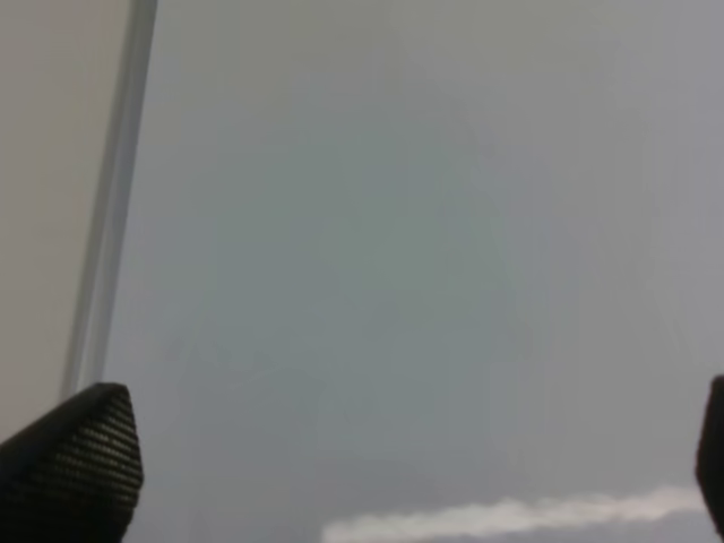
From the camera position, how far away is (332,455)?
1.232ft

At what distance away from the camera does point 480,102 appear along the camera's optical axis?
1.547 feet

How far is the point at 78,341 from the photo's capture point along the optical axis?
41.5 cm

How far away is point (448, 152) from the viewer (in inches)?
17.96

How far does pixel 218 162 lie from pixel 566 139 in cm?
23.2

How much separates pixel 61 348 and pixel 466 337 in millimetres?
240

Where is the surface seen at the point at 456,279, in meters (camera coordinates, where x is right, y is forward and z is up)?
(0.054, 0.417, -0.003)

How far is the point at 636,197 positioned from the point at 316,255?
0.20 m

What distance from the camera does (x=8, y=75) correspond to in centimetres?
47.7

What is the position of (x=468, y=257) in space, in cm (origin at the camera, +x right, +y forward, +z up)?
(6.2, 42.3, 1.1)

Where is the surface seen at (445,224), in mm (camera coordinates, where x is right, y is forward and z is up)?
(49, 433, 32)

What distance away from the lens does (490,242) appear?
0.43 metres

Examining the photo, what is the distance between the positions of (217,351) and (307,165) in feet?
0.45

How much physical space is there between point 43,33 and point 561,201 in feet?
1.26

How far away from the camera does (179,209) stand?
44.7cm

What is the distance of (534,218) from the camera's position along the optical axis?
43.2 cm

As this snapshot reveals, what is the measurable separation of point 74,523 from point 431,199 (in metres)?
0.36

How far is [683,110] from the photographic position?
463mm
